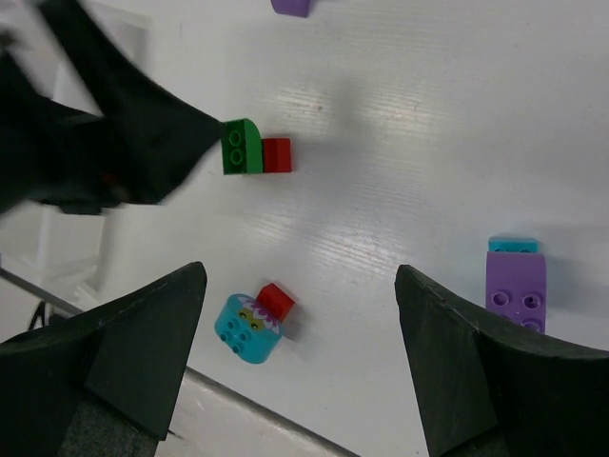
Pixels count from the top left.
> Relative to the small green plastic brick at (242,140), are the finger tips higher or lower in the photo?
lower
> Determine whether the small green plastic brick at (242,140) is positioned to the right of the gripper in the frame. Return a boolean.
false
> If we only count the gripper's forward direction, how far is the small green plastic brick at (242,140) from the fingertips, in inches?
7.1 inches
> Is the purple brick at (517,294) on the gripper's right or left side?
right
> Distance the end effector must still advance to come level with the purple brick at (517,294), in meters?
0.027 meters
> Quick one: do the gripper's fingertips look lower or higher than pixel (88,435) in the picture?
higher
